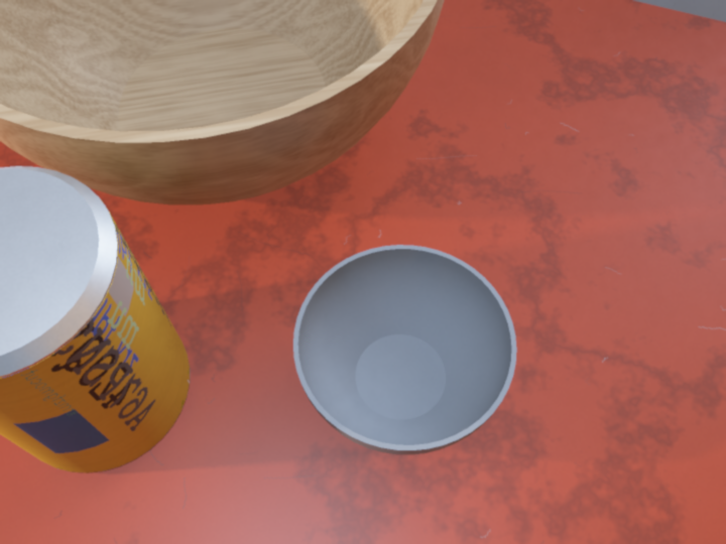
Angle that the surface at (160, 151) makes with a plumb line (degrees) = 3
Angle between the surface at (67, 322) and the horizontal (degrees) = 44
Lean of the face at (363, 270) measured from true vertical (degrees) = 13
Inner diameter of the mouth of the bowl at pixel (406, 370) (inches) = 3.2
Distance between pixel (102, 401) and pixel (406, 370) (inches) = 5.0
